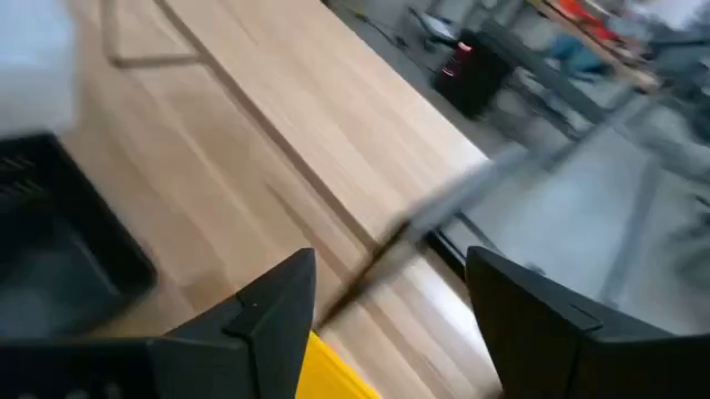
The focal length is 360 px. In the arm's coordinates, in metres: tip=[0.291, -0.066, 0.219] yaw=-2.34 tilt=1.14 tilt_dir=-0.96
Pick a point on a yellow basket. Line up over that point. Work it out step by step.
Yellow basket: pixel (332, 371)
Going straight down, the gripper lands: below the picture
Error right in the picture: about 0.044 m
Error up in the picture: about 0.026 m
Picture right, in the arm's axes = (cos(yaw), sin(yaw)) = (cos(-2.34), sin(-2.34)) = (-0.696, -0.718)
Picture up, in the arm's axes = (-sin(yaw), cos(yaw)) = (0.718, -0.696)
Move = error right * picture right + error up * picture up = 0.044 * (-0.696, -0.718) + 0.026 * (0.718, -0.696) = (-0.012, -0.050) m
Target = tip + move = (0.291, -0.066) + (-0.012, -0.050) = (0.279, -0.116) m
Distance to move = sqrt((-0.012)^2 + (-0.050)^2) = 0.051 m
Lined up to begin with (within 0.02 m)? 0.051 >= 0.02, so no
